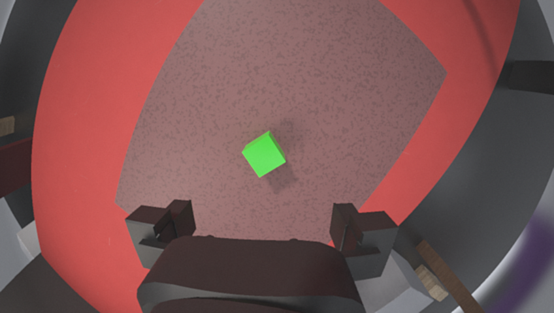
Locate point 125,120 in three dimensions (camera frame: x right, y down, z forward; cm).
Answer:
(-22.6, -5.4, 24.4)

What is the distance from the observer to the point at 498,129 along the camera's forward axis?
3.368 ft

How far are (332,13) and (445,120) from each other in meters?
0.241

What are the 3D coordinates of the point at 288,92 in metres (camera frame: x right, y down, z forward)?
(0.014, -0.078, 0.239)

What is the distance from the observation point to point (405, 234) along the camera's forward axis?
1.255 m

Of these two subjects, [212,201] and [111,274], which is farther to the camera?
[111,274]

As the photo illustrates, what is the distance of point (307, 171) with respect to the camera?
26.7cm

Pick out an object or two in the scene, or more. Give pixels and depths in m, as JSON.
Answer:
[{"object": "cube", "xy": [264, 154], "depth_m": 0.224}]

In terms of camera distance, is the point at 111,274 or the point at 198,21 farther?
the point at 111,274

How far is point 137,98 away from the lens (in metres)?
0.236

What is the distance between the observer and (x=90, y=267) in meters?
0.348

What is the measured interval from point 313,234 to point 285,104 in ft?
0.644

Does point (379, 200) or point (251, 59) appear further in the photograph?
point (379, 200)

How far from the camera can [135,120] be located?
245mm

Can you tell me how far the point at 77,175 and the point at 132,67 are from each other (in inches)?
10.18

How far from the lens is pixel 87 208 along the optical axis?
289 mm

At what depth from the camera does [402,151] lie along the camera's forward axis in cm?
26.0

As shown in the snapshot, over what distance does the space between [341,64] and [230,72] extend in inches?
5.41
